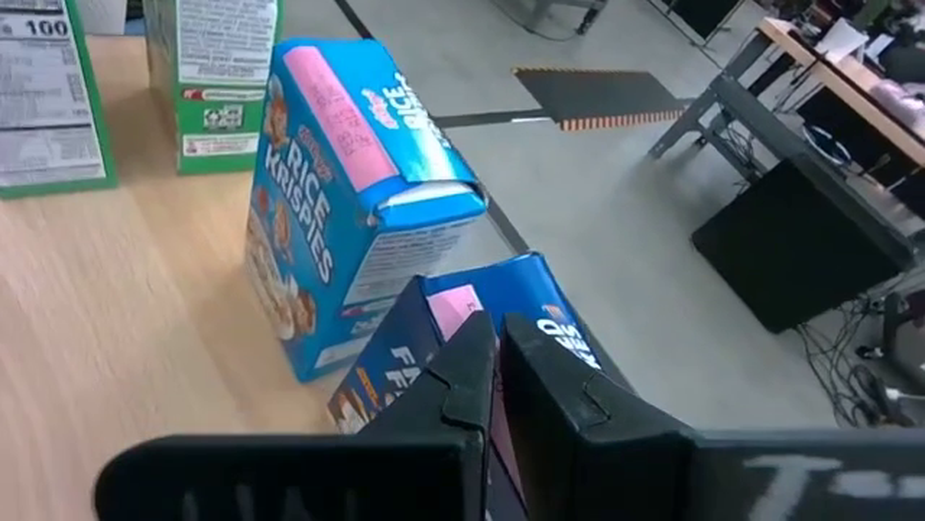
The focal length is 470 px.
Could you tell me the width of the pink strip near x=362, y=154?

Around 0.011 metres.

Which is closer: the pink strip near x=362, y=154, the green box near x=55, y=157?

The pink strip.

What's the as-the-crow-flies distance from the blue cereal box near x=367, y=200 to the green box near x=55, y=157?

Around 0.166 metres.

